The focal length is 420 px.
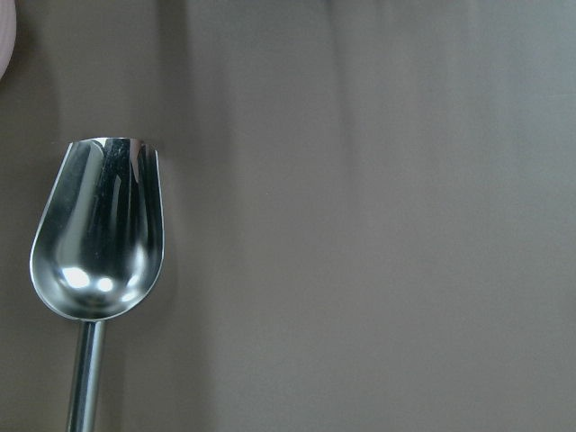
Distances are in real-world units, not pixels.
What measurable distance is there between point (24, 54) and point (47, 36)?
24mm

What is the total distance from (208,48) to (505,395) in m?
0.389

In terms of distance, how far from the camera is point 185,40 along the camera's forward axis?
0.350 m

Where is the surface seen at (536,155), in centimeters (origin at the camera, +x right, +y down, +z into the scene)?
(21.4, -5.1, 36.0)

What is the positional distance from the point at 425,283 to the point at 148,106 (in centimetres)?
27.8

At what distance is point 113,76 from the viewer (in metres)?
0.348

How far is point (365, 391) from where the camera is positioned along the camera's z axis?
1.152ft

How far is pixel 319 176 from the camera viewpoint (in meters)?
0.353

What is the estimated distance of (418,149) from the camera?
35.6cm

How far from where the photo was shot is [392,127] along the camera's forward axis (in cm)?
35.5

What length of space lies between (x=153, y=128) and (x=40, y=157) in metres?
0.096

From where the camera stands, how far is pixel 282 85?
0.353 metres

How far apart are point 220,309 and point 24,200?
185 millimetres

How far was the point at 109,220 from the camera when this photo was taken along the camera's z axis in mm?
314

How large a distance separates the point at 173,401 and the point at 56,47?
1.021 feet

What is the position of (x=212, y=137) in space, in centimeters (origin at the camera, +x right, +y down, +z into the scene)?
(-6.4, -6.5, 35.0)

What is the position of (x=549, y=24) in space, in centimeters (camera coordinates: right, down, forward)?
(22.7, -16.6, 36.2)

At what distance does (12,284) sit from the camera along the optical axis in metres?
0.342
